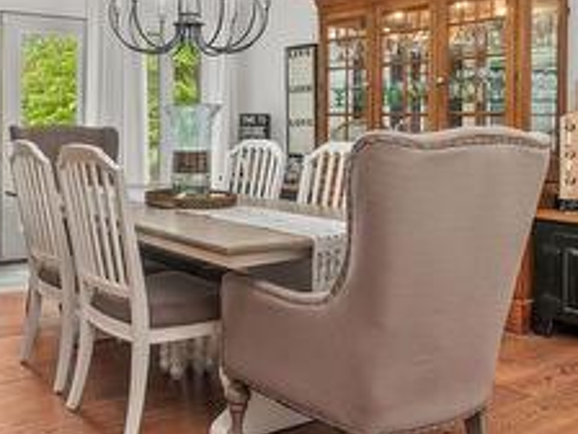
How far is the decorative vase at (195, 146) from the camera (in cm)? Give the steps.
Edges: (196, 103), (186, 191)
Actual span ≈ 38.6 cm
Span in pixels = √((196 - 186)² + (191 - 103)²) = 89 px
Focal length ≈ 720 px
Depth = focal length · actual span / span in pixels = 720 · 38.6 / 89 = 312.3 cm
